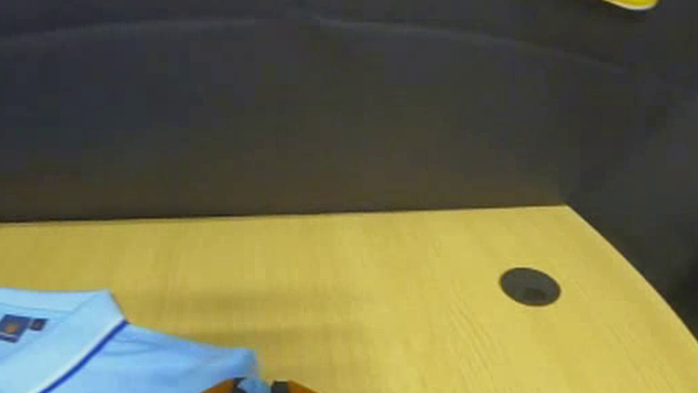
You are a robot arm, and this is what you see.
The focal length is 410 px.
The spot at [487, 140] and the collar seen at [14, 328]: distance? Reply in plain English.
That's roughly 445 mm.
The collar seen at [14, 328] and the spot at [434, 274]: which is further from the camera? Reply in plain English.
The spot at [434, 274] is more distant.
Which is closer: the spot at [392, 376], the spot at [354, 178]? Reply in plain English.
That's the spot at [392, 376].
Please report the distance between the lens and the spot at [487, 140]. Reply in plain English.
372 mm, roughly.
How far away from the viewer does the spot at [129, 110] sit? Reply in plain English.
It's about 261 mm away.
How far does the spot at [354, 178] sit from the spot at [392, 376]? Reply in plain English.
~198 mm
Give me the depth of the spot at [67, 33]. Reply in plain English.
It's 202 mm away.
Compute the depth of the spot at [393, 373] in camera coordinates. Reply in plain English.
Estimated at 242 mm.
